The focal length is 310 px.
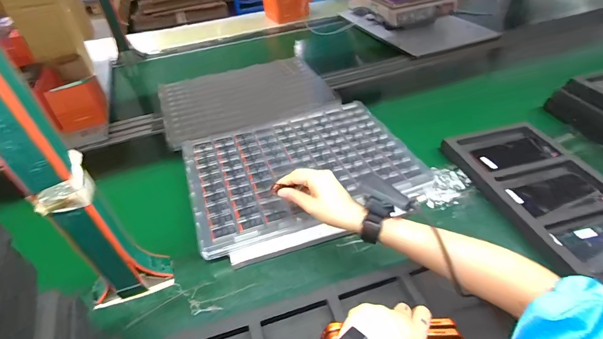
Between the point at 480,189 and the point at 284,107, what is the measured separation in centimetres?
53.9

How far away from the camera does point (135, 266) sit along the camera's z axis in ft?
1.482

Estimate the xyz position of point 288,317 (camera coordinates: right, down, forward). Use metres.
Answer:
(-0.020, 0.214, 0.454)

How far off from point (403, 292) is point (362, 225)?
13.5cm

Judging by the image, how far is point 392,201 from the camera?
0.427 metres

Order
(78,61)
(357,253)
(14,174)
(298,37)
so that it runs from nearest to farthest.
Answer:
(14,174) → (357,253) → (78,61) → (298,37)

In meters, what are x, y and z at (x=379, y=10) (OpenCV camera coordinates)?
(0.326, -0.669, 1.324)

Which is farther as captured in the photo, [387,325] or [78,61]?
[78,61]

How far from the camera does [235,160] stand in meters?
0.658

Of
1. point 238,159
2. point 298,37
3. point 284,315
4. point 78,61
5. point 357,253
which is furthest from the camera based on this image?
point 298,37

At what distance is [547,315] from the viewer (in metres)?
0.328

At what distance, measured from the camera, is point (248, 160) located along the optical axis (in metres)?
0.659

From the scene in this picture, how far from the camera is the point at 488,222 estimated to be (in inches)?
23.28

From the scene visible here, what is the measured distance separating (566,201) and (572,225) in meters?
0.071

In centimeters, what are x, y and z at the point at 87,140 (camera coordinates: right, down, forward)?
(-55.8, -7.6, 78.1)

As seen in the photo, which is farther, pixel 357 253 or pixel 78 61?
pixel 78 61

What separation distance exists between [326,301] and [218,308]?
0.548ft

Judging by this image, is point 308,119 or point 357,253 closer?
point 357,253

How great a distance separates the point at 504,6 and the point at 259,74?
87.57 inches

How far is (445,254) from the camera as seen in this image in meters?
0.403

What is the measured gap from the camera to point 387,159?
26.10 inches

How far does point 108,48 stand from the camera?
1116 mm

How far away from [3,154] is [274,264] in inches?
15.40
